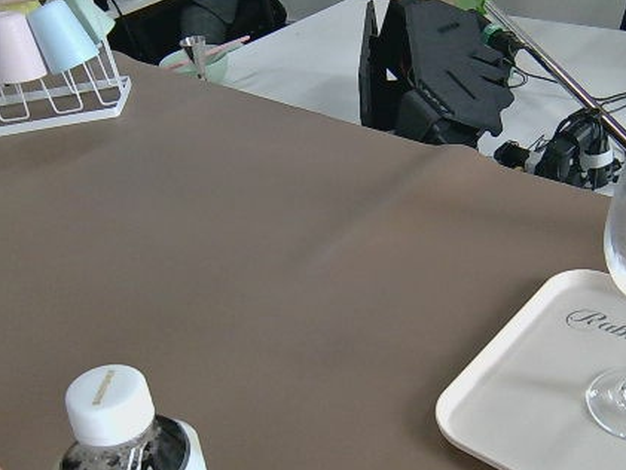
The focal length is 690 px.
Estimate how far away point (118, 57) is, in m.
1.25
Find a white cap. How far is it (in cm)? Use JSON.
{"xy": [110, 406], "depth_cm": 25.8}
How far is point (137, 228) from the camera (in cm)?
77.2
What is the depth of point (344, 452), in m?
0.49
